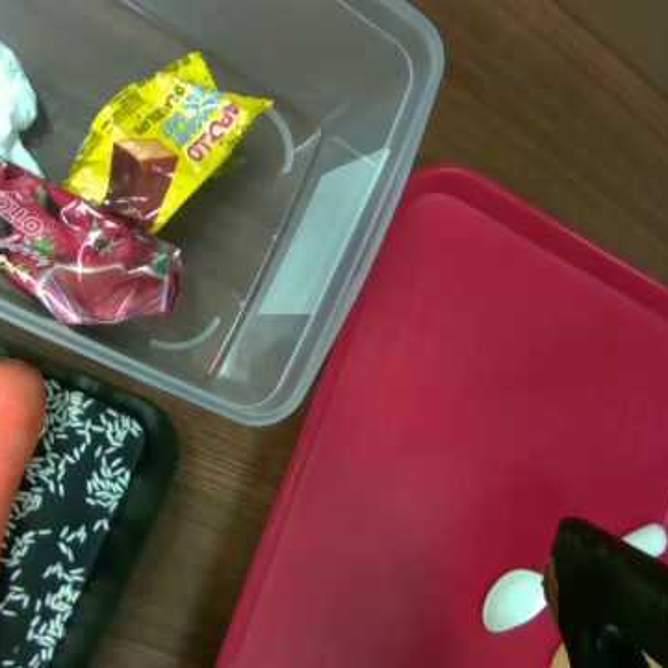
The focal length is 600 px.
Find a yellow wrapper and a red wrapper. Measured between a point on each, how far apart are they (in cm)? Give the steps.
Yellow wrapper: pixel (173, 123), depth ≈ 27.6 cm
Red wrapper: pixel (89, 266), depth ≈ 26.1 cm
Offset across the image ≈ 7.6 cm
Depth offset = 27.6 - 26.1 = 1.5 cm
Straight-line distance = √(offset across the image² + depth offset²) = √(7.6² + 1.5²) = 7.7 cm
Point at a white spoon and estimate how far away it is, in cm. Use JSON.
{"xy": [514, 602], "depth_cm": 35.7}
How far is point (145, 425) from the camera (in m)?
0.302
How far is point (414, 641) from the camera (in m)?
0.348
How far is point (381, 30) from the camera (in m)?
0.254
